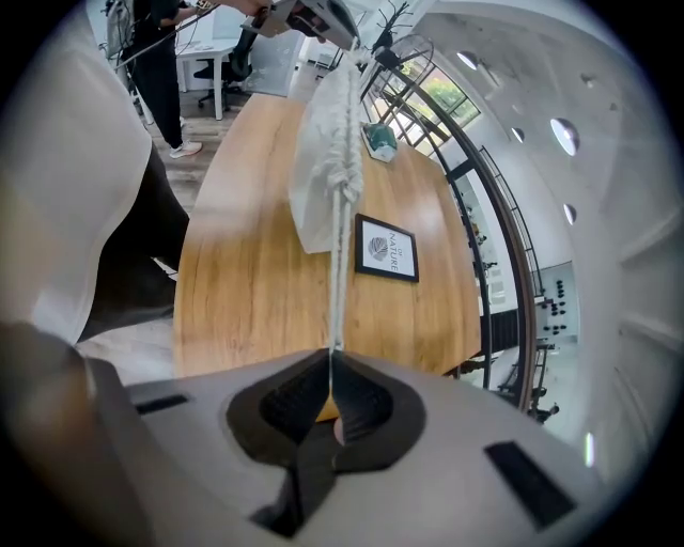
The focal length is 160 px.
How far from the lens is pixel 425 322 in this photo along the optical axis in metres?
0.411

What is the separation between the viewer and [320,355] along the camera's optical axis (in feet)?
0.322

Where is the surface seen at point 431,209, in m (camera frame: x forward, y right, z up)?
(0.550, 0.384, 0.236)

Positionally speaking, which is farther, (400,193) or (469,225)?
(469,225)

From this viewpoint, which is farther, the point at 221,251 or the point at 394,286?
the point at 394,286

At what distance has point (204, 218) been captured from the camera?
0.263 meters

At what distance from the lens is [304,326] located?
0.962ft

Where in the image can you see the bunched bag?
[325, 160]

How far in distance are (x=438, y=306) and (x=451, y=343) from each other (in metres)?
0.149

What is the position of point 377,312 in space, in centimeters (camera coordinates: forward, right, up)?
(35.8, 10.4, -9.7)

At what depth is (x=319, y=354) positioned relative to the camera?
99 millimetres

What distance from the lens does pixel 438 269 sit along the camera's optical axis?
19.01 inches

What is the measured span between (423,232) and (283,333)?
51.2 centimetres

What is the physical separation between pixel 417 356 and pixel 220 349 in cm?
45.6

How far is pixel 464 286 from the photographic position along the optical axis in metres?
0.535

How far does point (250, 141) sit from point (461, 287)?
2.757 ft

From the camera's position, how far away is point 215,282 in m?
0.251

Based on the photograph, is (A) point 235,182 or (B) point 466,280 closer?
(A) point 235,182
